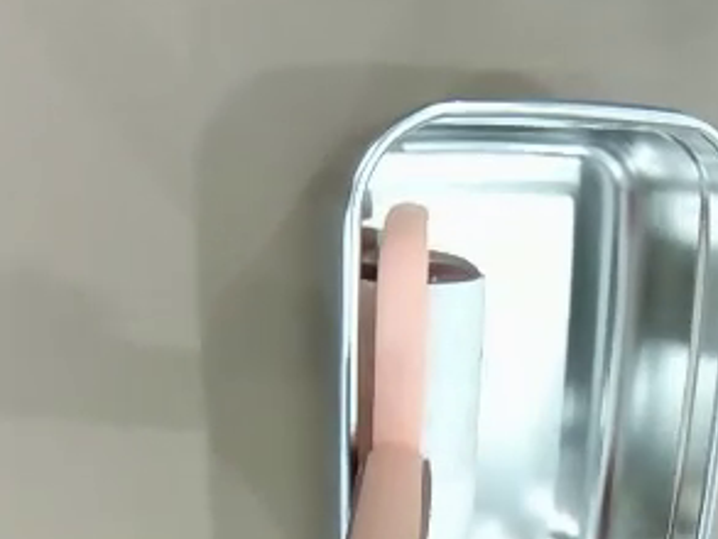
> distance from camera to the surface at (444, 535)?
Approximately 24.9 cm.
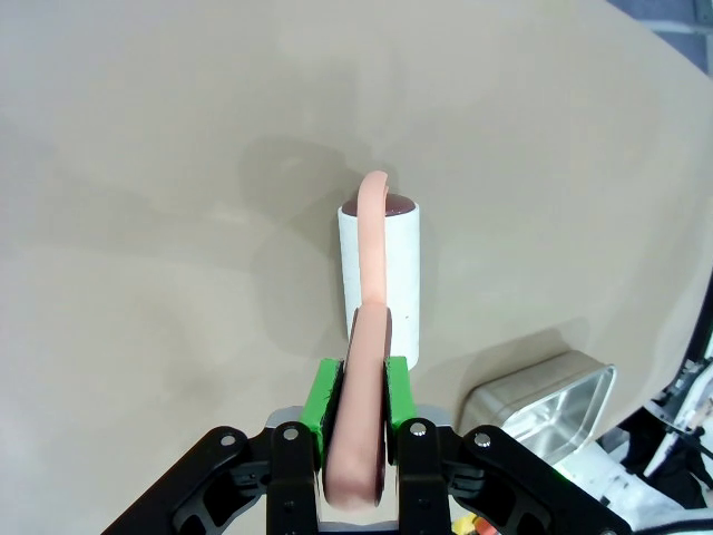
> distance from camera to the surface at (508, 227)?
Approximately 29.6 cm.
